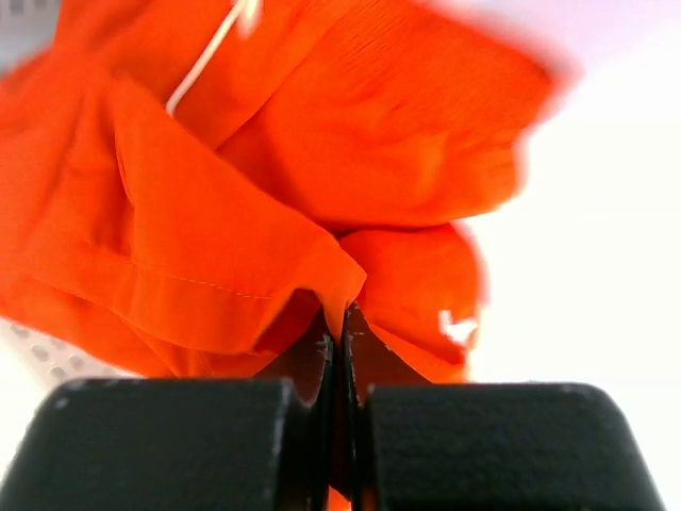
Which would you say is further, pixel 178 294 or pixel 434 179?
pixel 434 179

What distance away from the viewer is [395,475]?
29mm

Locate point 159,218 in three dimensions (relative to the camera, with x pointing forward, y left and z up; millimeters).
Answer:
(182, 82, 19)

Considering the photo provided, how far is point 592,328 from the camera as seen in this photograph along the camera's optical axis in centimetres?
35.6

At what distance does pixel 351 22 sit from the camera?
25.0 cm

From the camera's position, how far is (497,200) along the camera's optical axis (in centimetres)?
28.3

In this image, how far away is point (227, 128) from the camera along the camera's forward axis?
0.248 metres

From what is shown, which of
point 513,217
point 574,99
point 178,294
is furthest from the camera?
point 513,217

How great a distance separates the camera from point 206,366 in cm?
17.6

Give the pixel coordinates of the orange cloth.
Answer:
(266, 192)

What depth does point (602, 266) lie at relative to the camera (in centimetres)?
30.5

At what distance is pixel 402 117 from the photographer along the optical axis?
25.9 cm

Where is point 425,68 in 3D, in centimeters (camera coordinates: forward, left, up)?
(25.4, -5.2, 12.0)

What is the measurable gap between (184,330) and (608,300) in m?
0.318

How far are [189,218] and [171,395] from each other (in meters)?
0.163

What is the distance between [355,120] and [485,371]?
31.5 centimetres

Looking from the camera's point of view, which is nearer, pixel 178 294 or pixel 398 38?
pixel 178 294
